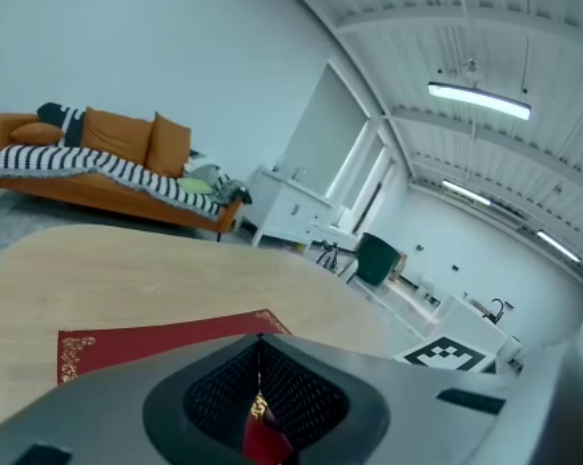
Prompt: distance from camera to the spot at pixel 264,209? Round it.
Response: 2.1 m

Prompt: Which has the larger depth value, the spot at pixel 181,81 or the striped blanket seen at 88,168?
Response: the spot at pixel 181,81

Prompt: Give me the range from the camera to the spot at pixel 296,154. Round it.
Response: 2.5 m

